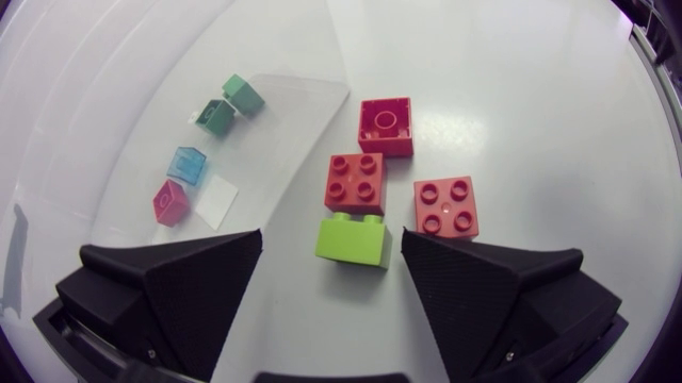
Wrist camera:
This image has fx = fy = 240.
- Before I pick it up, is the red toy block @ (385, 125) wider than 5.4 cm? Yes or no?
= No.
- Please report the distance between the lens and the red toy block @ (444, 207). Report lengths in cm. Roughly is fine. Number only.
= 11
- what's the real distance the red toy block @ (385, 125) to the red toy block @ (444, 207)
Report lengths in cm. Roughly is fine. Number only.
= 6
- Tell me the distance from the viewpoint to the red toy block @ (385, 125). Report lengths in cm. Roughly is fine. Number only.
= 15
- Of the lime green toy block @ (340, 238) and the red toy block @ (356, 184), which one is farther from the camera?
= red toy block
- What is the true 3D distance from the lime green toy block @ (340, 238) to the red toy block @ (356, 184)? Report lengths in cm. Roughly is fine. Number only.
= 4
